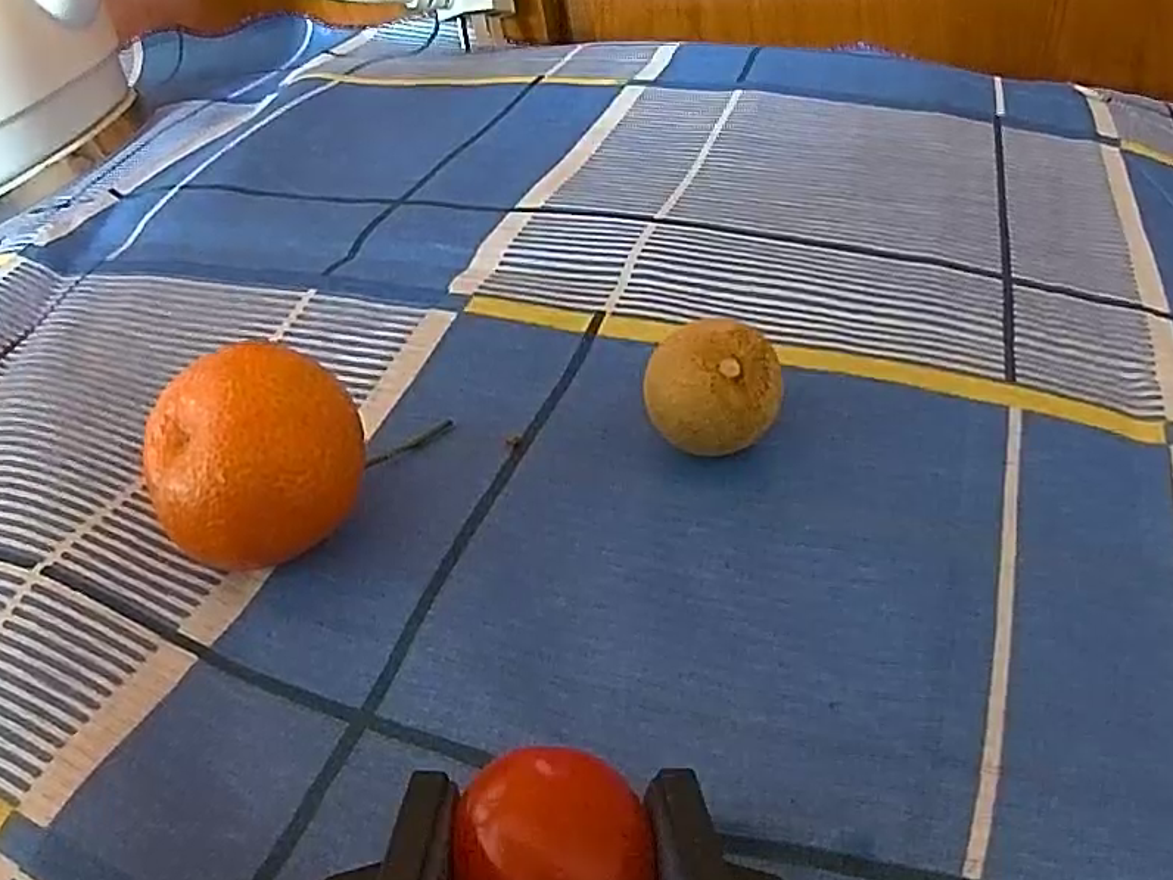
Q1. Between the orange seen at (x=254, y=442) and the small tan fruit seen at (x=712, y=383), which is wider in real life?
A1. the orange

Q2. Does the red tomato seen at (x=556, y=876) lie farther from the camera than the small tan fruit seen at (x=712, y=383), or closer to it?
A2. closer

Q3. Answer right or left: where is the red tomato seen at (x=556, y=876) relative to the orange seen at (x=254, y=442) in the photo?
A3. right

